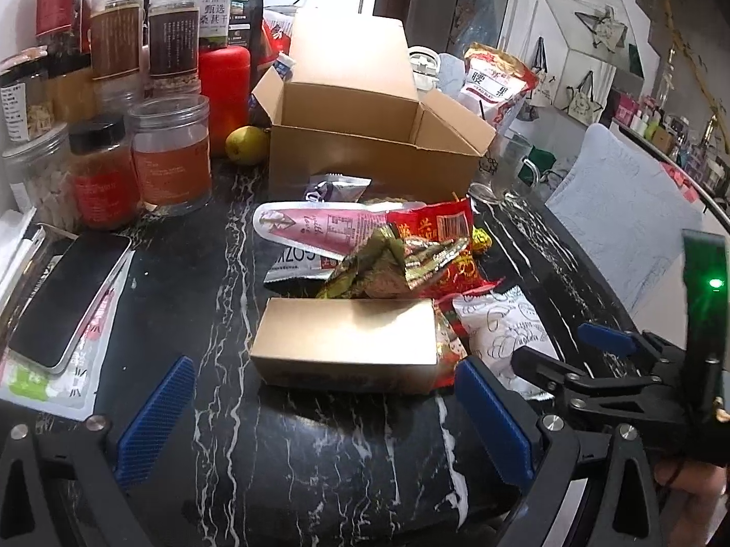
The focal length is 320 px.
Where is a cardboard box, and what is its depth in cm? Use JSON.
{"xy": [310, 343], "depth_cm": 16.5}
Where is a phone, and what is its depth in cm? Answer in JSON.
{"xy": [53, 320], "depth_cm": 17.5}
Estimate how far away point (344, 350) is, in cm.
15.9
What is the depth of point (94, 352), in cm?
17.6
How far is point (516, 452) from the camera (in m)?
0.06
